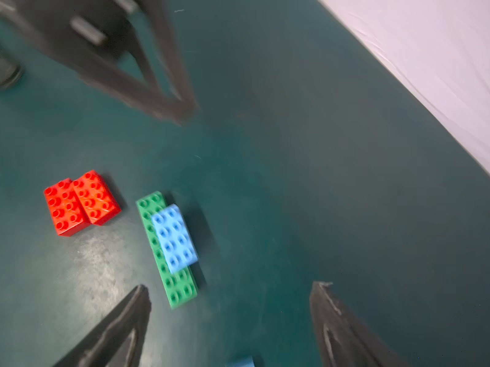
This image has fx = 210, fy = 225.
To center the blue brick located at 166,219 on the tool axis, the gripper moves 7 cm to the left and 6 cm down.
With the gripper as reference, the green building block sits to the left.
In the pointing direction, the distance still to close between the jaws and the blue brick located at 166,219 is 15 cm.
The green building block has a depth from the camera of 25 cm.
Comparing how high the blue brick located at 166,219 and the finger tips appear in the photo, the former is higher.
